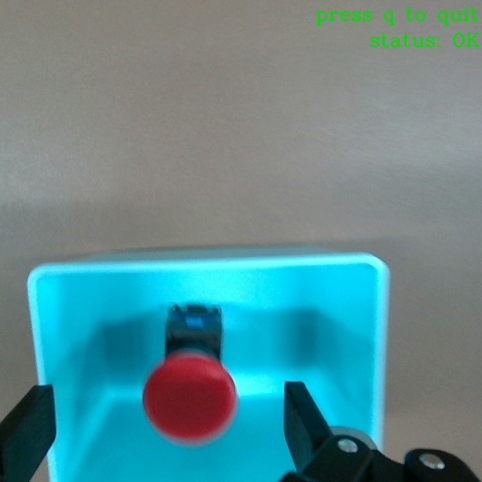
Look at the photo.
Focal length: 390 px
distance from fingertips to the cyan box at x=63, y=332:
0.06 m
